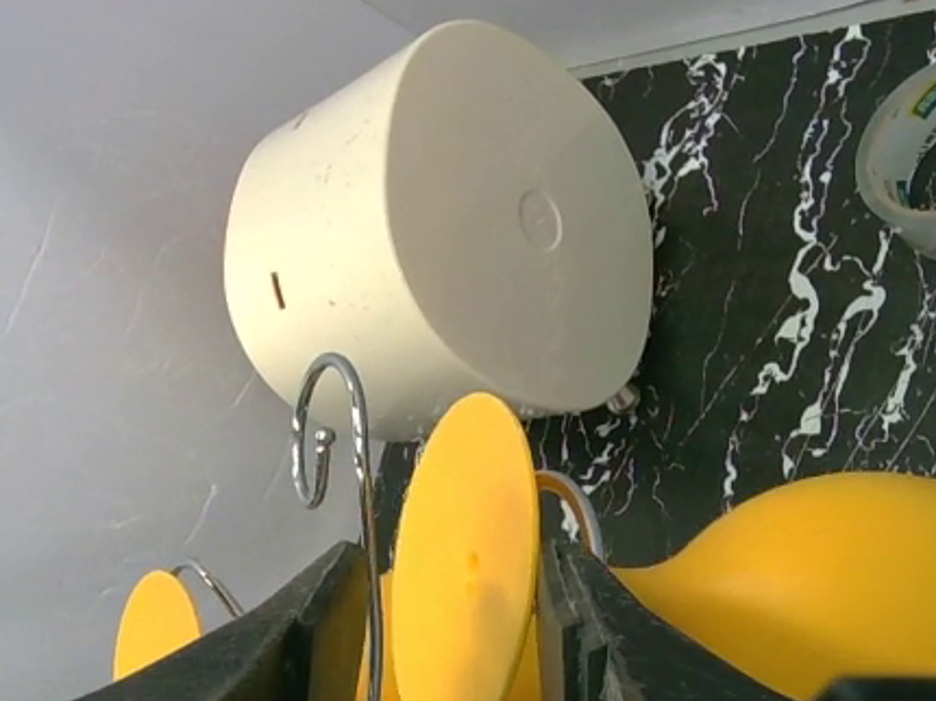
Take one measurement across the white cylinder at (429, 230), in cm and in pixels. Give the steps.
Physical size ~ 28.2 cm
Edges: (225, 265), (644, 195)
Size in pixels = sqrt((644 - 225)**2 + (265 - 195)**2) = 425 px
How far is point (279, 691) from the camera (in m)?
0.087
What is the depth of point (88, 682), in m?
0.718
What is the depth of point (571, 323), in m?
0.525
